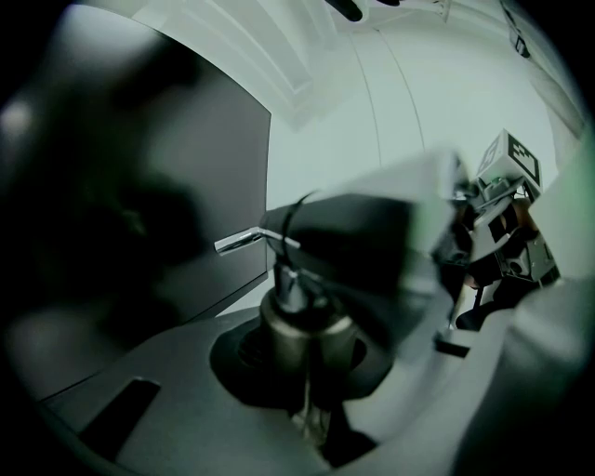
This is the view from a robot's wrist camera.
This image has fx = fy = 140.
The surface at (298, 178) appears at a camera distance of 916 millimetres.
The surface at (276, 136) appears at a camera distance of 629 millimetres.
The surface at (209, 313) appears at a camera distance of 165 millimetres.
